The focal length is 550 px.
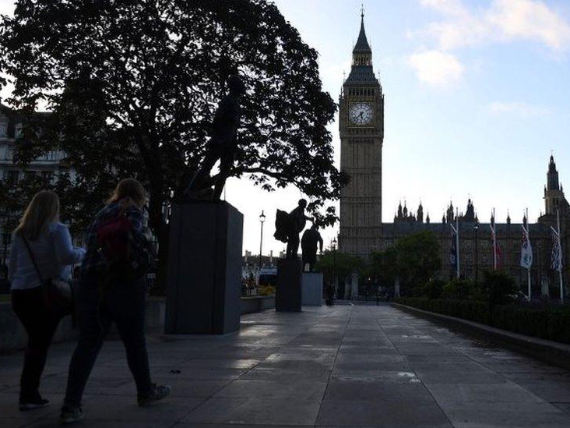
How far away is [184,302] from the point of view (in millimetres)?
11500

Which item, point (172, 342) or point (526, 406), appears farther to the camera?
point (172, 342)

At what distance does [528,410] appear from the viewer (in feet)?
15.5

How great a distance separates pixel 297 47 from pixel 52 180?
11821mm

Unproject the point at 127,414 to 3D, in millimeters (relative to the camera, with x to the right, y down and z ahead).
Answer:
(-1291, 1644, 4604)

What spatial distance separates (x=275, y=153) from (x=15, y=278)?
18940 millimetres

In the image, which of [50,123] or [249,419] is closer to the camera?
[249,419]

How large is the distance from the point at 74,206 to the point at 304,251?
41.2 feet

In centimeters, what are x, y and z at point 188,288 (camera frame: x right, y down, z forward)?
(-196, 152, 1141)

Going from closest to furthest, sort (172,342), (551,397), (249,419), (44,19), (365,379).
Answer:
(249,419) < (551,397) < (365,379) < (172,342) < (44,19)

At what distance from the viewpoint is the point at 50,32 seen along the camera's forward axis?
20.0 meters

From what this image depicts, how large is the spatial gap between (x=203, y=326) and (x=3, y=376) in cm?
502

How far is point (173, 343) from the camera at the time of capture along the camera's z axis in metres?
10.2

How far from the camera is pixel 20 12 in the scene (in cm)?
2022

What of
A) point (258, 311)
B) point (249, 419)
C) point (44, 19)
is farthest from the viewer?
point (258, 311)

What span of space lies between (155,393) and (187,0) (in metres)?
19.0

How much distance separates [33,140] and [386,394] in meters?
20.4

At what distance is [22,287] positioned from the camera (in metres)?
4.87

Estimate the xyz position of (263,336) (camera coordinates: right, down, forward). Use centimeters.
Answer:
(-45, 261, 1176)

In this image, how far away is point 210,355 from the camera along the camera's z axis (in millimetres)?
8409

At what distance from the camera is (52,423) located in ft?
14.2

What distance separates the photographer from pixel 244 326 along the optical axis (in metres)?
14.9

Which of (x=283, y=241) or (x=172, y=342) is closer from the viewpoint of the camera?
(x=172, y=342)
